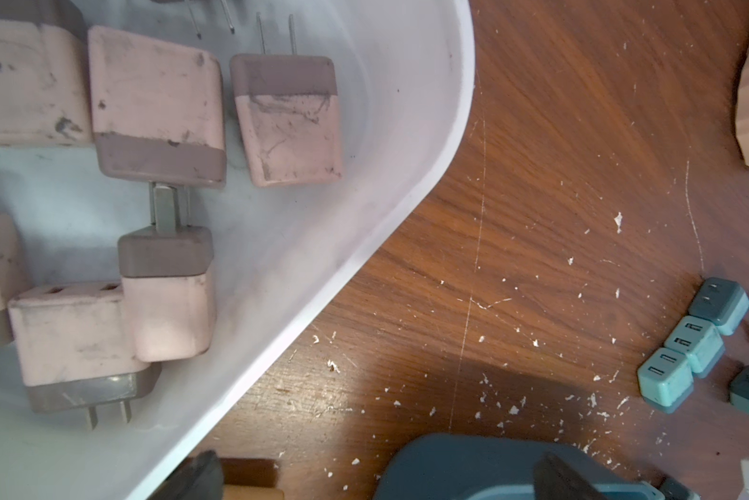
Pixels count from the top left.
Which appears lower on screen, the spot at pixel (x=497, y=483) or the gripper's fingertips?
the spot at pixel (x=497, y=483)
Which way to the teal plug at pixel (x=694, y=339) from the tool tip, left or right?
right
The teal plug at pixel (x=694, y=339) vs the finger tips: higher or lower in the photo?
higher
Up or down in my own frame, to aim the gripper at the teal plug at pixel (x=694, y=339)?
down
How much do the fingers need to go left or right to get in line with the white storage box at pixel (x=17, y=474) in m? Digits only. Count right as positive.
-0.138
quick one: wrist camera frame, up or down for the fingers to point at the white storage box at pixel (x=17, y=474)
down
